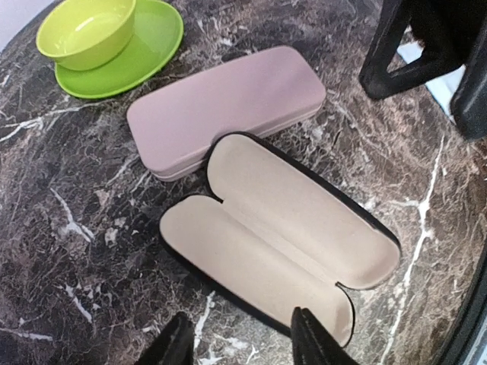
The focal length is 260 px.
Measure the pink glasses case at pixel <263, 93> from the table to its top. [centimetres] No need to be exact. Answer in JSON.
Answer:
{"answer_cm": 3}
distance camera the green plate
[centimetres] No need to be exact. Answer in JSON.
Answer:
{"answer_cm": 24}
